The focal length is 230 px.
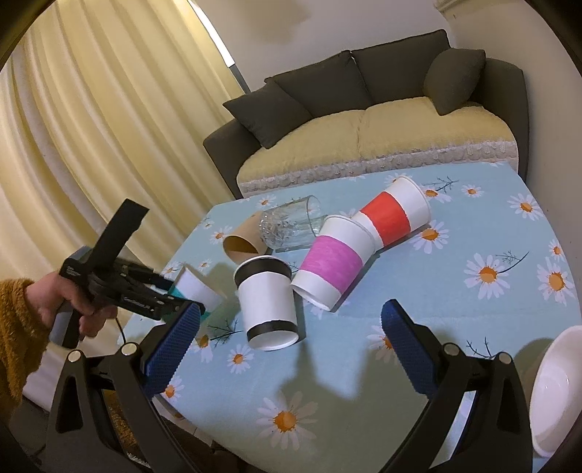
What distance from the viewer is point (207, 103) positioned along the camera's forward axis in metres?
1.14

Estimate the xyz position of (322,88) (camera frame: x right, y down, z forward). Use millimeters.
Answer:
(165, -770, 980)

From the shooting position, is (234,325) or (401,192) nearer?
(401,192)

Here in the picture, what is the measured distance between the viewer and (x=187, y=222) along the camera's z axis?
3.442ft

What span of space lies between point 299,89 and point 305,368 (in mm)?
1227

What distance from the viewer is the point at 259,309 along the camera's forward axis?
0.22 metres

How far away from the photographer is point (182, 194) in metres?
1.02

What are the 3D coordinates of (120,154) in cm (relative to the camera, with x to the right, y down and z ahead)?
(-73.0, -35.8, 71.2)

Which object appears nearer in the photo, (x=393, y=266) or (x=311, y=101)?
(x=393, y=266)

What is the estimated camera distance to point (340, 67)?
88.9cm

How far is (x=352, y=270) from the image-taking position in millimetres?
231

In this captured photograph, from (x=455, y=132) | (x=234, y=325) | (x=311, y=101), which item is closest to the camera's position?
(x=234, y=325)

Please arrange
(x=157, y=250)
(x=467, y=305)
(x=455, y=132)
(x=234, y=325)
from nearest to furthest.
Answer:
(x=467, y=305), (x=234, y=325), (x=455, y=132), (x=157, y=250)

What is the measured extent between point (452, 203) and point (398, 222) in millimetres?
125

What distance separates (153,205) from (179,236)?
20.2 cm

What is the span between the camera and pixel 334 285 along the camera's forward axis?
0.22 metres

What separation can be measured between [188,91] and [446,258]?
142.1 cm

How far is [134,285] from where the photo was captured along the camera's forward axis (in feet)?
0.59

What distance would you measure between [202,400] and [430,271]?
1.034 feet

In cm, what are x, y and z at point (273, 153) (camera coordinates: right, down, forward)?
(-7.3, -35.5, 91.4)

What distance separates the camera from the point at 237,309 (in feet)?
1.02

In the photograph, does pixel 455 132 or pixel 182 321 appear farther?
pixel 455 132

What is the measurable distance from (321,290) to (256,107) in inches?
39.22
